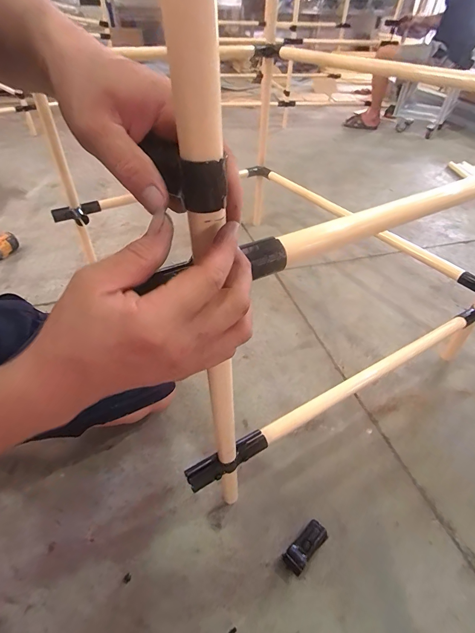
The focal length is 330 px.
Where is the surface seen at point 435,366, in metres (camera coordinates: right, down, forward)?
(0.512, 0.130, 0.844)

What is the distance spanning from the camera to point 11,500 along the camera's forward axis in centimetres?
58.1

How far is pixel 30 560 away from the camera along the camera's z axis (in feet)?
1.718

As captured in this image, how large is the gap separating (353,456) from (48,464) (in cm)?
60.7

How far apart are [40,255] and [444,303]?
4.533 feet

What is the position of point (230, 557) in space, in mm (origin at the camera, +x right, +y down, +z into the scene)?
(-11, 406, 548)

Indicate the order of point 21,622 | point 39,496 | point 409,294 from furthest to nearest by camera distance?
point 409,294, point 39,496, point 21,622

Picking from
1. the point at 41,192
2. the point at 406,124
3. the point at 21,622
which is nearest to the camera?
the point at 21,622

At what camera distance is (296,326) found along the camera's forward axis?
92.5cm

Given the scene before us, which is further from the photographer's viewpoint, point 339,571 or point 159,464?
point 159,464

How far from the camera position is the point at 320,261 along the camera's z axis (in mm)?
1169

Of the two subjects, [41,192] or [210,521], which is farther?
[41,192]

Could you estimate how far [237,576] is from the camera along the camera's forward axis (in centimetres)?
53.1

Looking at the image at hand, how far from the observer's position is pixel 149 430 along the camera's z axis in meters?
0.693

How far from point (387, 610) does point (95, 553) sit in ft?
1.555

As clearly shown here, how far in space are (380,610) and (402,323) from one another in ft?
2.210

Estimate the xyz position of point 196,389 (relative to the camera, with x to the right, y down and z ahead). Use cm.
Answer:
(-9.8, 17.5, 77.5)

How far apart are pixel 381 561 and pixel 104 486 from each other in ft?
1.666

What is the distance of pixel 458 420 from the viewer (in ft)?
2.480

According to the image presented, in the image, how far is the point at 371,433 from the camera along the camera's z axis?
27.99 inches

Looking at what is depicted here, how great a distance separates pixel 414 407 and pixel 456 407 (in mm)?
105

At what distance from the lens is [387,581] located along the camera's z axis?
534 millimetres
